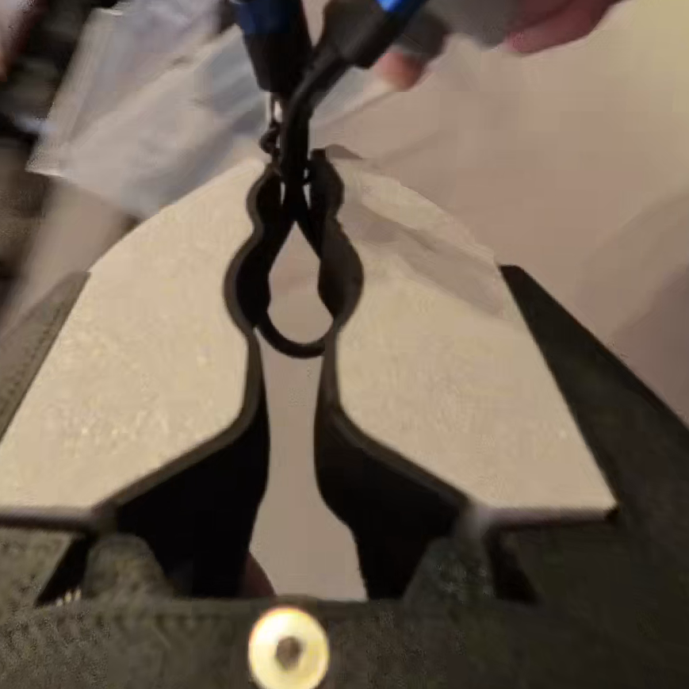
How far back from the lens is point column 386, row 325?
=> It's about 8.6cm away.
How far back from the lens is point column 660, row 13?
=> It's about 29.4cm away.
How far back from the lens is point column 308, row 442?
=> It's about 32.7cm away.
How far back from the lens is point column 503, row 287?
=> It's about 9.2cm away.
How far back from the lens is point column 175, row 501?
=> It's about 7.0cm away.
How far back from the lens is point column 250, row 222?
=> It's about 10.0cm away.
